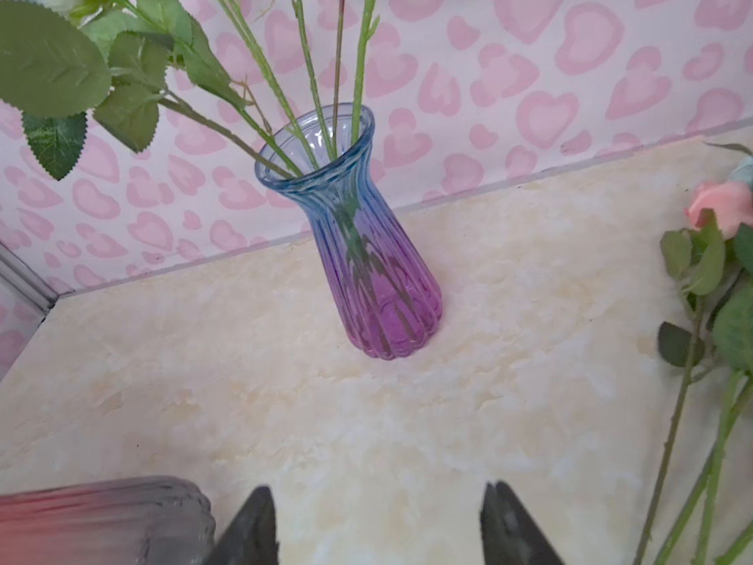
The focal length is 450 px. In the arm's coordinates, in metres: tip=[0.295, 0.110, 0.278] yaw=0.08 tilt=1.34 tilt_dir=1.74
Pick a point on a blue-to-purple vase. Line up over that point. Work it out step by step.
Blue-to-purple vase: pixel (375, 266)
Where the gripper would land: below the image
Error right in the image ≈ -0.055 m
Error up in the image ≈ 0.251 m
Image right, in the arm's axes = (cos(yaw), sin(yaw)) = (cos(0.08), sin(0.08)) = (0.997, 0.080)
Image up, in the arm's axes = (-sin(yaw), cos(yaw)) = (-0.080, 0.997)
Move = error right · image right + error up · image up = -0.055 · (0.997, 0.080) + 0.251 · (-0.080, 0.997) = (-0.075, 0.246) m
Goal = tip + move = (0.295, 0.110) + (-0.075, 0.246) = (0.220, 0.356) m
Length of the move = √((-0.075)² + 0.246²) = 0.257 m
Lined up before the move (within 0.02 m)? 0.257 ≥ 0.02, so no
